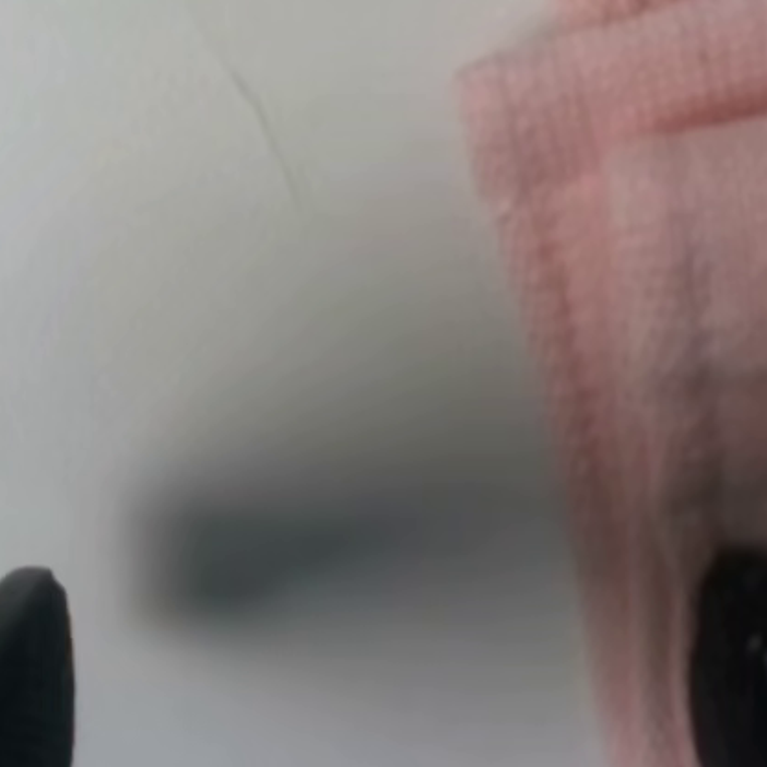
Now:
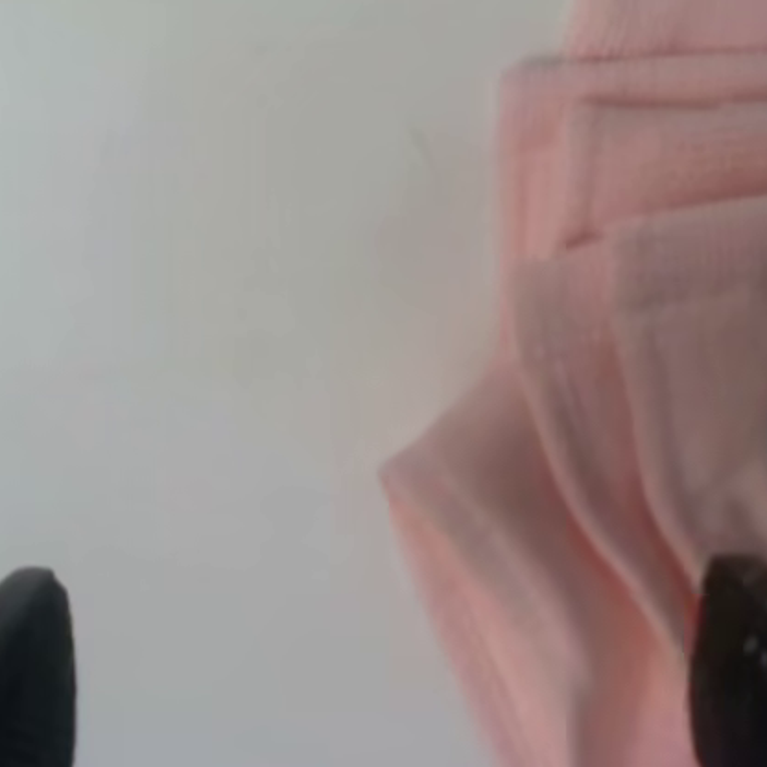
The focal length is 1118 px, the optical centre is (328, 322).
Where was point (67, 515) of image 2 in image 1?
out of view
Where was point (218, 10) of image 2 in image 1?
out of view
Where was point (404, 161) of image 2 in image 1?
[200, 98]
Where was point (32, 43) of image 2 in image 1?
out of view
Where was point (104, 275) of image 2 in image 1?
out of view
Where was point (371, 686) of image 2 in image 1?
out of view
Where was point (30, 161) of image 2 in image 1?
out of view
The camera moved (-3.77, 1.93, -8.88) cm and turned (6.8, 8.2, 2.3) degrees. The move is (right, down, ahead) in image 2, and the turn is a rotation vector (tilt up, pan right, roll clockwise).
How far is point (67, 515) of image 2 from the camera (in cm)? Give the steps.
Same point in image 1: out of view, so can't triangulate
Depth by eye ≈ 20.1 cm
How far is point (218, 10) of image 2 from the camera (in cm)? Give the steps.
Same point in image 1: out of view, so can't triangulate
Depth by eye ≈ 17.5 cm
